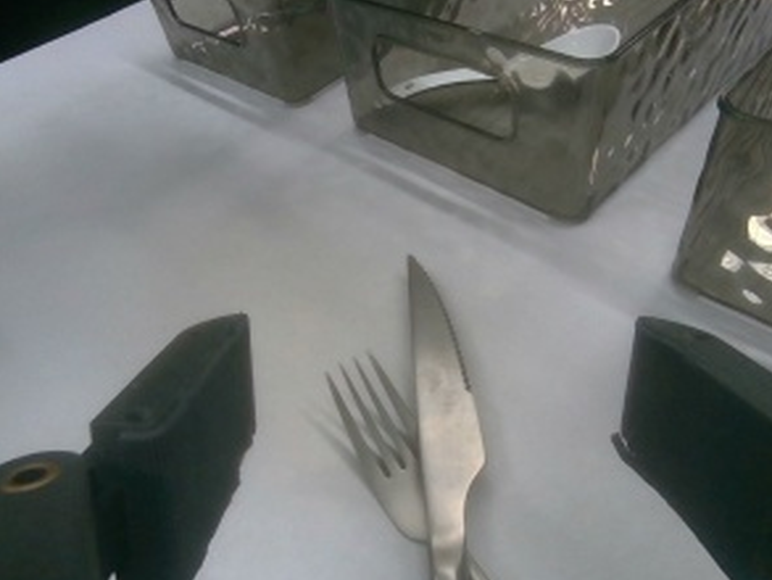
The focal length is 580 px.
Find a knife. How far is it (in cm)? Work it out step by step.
Location: (451, 446)
Edges: (419, 443), (479, 438)
Span in pixels = √((479 - 419)² + (443 - 438)²) = 60 px
Actual span ≈ 1.9 cm
Depth = focal length · actual span / span in pixels = 580 · 1.9 / 60 = 18.4 cm
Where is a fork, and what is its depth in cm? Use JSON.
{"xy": [386, 449], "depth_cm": 19.3}
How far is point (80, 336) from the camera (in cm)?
25.1
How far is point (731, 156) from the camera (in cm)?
17.7
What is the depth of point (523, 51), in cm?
21.2
